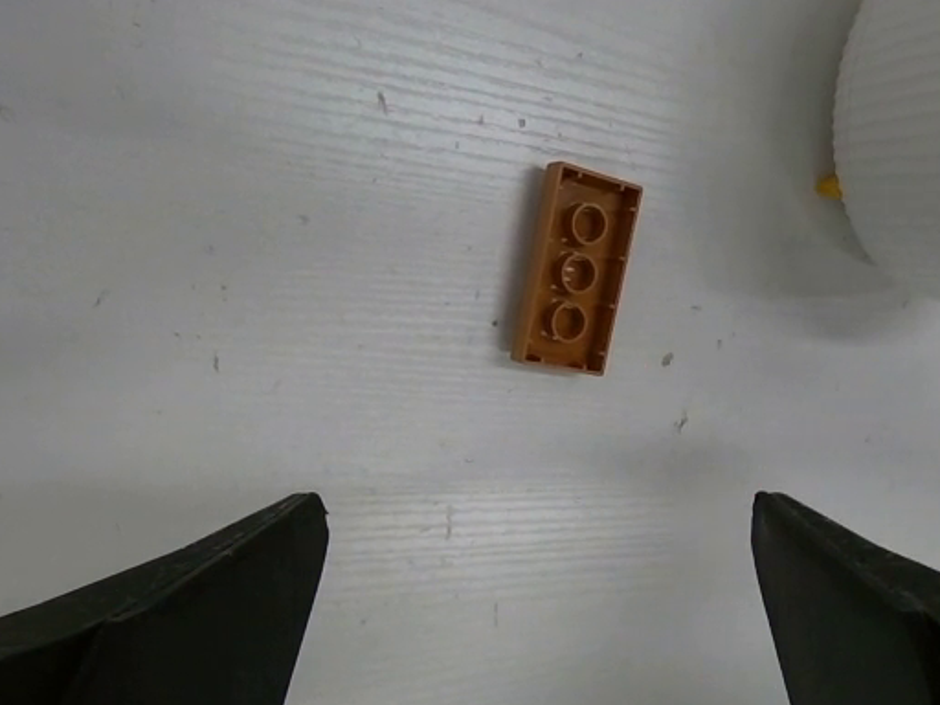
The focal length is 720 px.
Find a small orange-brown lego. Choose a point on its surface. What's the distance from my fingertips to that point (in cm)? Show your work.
Where the fingertips would meet: at (533, 509), depth ≈ 14.9 cm
Small orange-brown lego: at (586, 208), depth ≈ 23.1 cm
Ahead = object depth − fingertip depth = 23.1 − 14.9 = 8.2 cm
Right of the fingertips ≈ 1.4 cm
Down from the fingertips ≈ -8.8 cm
Distance = √(ahead² + right² + down²) = √(8.2² + 1.4² + (-8.8)²) = 12.1 cm
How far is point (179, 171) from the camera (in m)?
0.186
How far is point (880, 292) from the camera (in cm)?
31.3
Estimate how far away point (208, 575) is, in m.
0.102
